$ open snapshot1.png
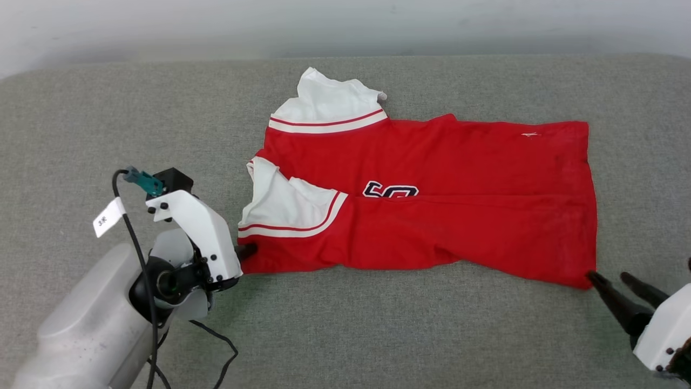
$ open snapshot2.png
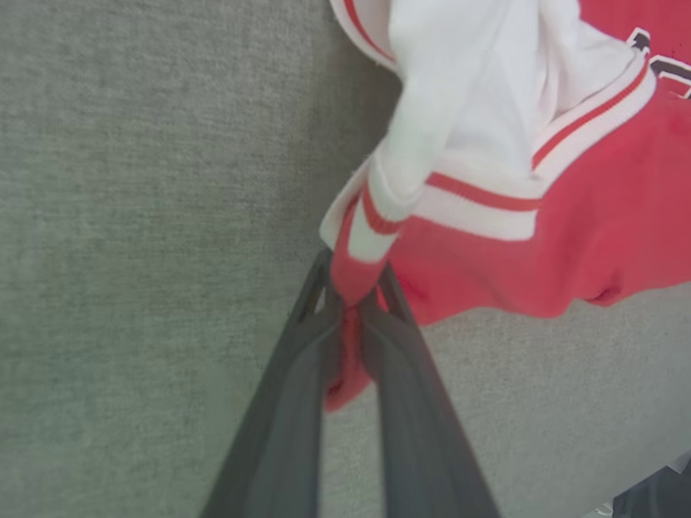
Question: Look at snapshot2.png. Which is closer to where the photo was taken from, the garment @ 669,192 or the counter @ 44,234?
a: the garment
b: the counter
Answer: b

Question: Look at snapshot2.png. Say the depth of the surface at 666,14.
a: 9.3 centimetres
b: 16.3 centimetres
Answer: b

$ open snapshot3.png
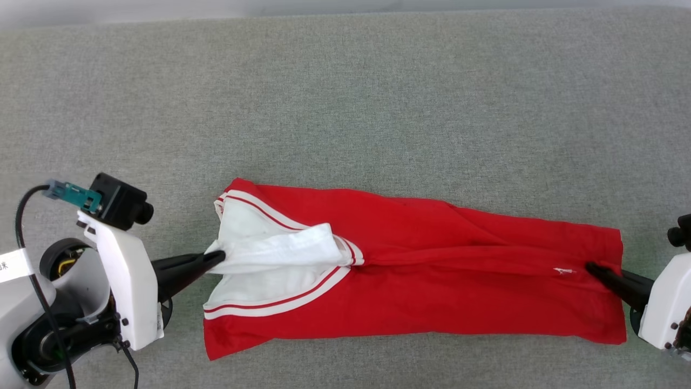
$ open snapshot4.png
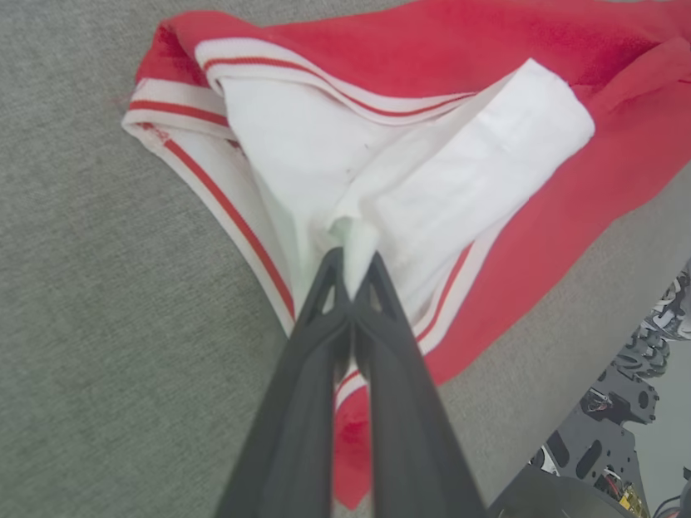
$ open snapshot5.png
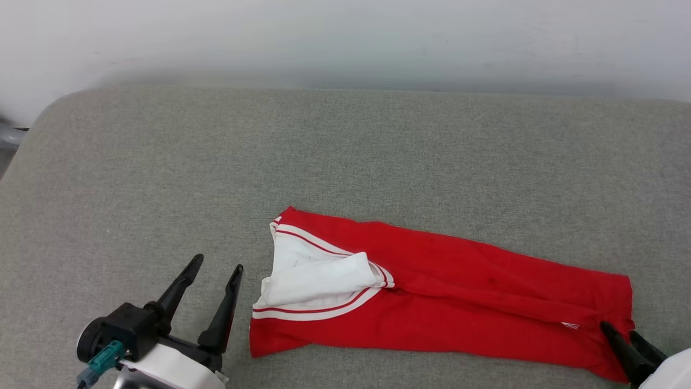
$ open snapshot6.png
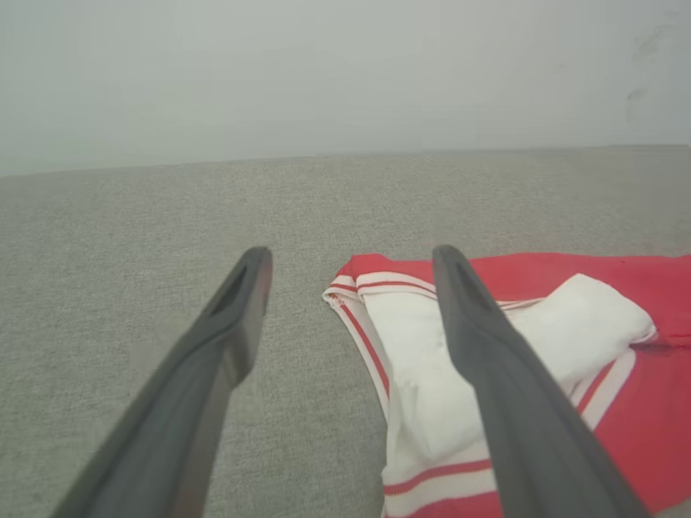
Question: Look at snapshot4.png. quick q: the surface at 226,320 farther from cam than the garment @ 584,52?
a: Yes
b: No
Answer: b

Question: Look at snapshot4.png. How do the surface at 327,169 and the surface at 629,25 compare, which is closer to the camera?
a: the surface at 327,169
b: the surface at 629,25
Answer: a

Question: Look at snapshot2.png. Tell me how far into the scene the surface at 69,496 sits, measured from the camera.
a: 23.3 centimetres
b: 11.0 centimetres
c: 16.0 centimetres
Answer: b

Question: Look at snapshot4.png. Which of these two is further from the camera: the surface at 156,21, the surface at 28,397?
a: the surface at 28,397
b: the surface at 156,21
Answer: b

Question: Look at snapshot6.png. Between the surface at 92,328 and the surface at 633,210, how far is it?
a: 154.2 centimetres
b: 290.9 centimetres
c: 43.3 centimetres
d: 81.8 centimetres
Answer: c

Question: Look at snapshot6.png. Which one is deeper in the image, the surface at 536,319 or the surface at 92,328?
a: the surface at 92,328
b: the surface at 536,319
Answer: a

